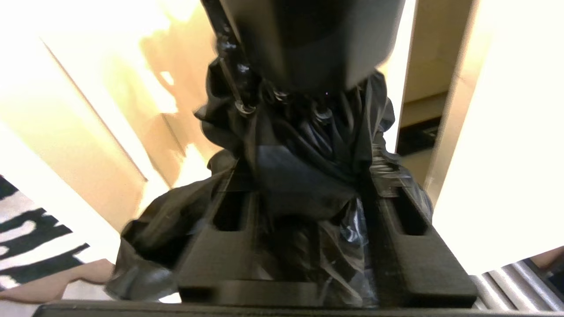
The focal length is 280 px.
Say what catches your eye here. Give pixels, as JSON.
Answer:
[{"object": "folded black umbrella", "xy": [304, 145]}]

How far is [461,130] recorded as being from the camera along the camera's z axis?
0.602ft

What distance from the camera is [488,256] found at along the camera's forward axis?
35.1 cm

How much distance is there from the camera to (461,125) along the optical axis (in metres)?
0.182
